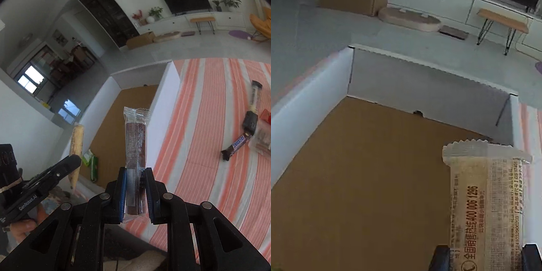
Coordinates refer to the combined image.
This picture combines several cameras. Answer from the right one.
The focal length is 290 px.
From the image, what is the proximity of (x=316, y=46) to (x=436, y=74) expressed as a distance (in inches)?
72.52

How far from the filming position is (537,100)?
6.376ft

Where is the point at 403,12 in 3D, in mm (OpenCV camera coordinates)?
(-96, -1230, 2740)

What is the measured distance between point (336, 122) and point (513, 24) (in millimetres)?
2369

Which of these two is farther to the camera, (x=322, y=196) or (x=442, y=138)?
(x=442, y=138)

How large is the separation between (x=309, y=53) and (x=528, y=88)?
1657 mm

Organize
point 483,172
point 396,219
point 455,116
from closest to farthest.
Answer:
point 483,172 < point 396,219 < point 455,116

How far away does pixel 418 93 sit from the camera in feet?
1.722

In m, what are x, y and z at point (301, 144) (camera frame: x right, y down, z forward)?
(-0.169, 0.010, 0.444)

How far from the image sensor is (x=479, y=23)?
265.1 cm

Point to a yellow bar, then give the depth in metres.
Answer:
(487, 247), 0.116 metres

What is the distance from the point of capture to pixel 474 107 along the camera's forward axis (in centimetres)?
51.2

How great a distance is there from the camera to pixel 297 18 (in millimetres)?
2491

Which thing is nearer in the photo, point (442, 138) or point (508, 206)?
point (508, 206)

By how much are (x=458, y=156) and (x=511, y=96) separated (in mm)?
377

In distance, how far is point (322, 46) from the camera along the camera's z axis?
6.833 ft

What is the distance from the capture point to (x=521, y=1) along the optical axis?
2.535m

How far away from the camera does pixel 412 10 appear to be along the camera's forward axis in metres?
2.802
